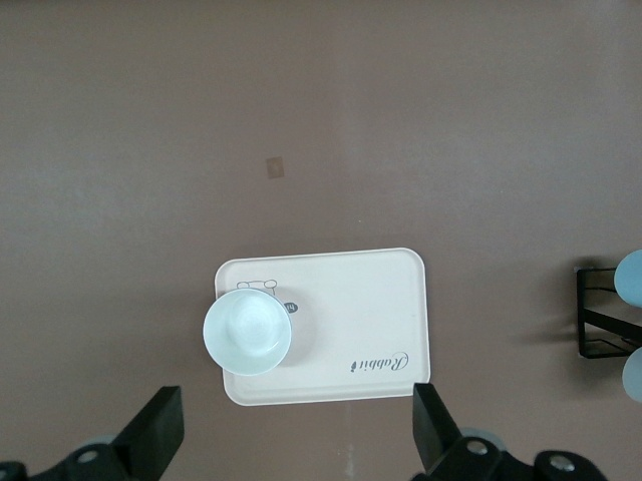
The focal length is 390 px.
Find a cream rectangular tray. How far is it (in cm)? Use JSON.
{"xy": [355, 305], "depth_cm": 57.4}
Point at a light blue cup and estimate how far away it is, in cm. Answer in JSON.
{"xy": [623, 281], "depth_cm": 47.0}
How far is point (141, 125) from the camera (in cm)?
56.9
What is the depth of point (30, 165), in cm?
57.6
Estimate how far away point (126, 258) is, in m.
0.580
